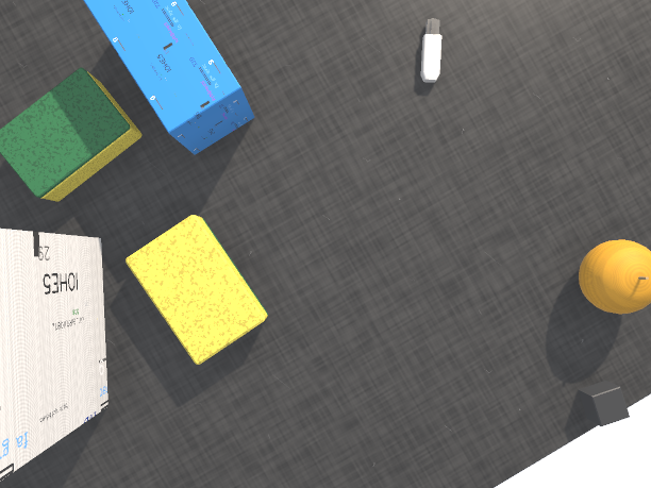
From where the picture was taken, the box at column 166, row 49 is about forty-two centimetres away.
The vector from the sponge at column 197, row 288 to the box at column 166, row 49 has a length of twenty centimetres.
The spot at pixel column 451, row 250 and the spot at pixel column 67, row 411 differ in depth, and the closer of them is the spot at pixel column 67, row 411.
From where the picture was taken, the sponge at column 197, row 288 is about forty-seven centimetres away.
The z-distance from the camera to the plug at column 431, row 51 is fifty centimetres.
